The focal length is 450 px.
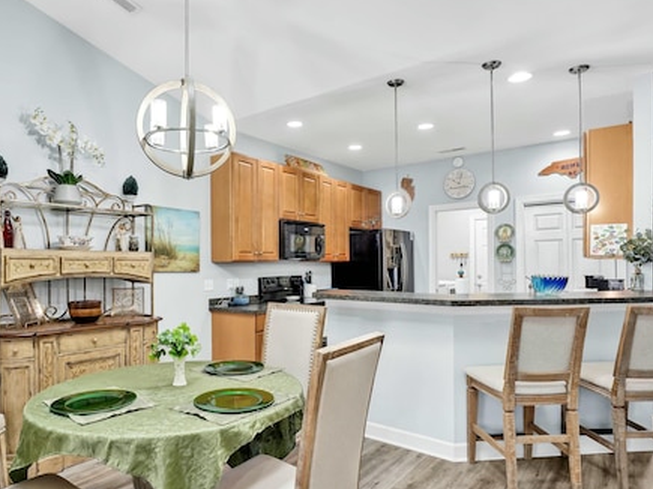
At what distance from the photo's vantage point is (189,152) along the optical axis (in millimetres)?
1964

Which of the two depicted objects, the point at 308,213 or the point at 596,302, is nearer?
the point at 596,302

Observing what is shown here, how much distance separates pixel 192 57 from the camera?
3.53 m

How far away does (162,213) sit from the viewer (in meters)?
3.93

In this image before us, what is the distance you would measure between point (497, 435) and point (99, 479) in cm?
251

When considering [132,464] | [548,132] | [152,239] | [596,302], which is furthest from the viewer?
[548,132]

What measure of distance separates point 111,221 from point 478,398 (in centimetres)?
301

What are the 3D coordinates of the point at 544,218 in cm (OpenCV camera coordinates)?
(257, -30, 568)

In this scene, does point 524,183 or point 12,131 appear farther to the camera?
point 524,183

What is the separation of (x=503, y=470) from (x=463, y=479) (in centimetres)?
30

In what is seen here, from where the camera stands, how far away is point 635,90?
396cm

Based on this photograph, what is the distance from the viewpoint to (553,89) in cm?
403

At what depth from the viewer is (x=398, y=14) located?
2.93m

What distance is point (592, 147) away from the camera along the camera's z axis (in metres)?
4.41

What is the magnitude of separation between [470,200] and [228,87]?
3577mm

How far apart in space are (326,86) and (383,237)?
2.54 m

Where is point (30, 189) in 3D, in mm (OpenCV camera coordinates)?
(-2049, -378, 2970)

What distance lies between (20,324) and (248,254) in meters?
2.18

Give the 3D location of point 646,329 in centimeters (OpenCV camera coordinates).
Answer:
(169, 46, 254)

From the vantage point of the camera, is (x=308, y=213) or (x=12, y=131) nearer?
(x=12, y=131)

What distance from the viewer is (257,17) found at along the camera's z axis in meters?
3.05

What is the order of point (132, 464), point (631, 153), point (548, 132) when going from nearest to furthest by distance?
point (132, 464)
point (631, 153)
point (548, 132)

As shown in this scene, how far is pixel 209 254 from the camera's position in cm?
446
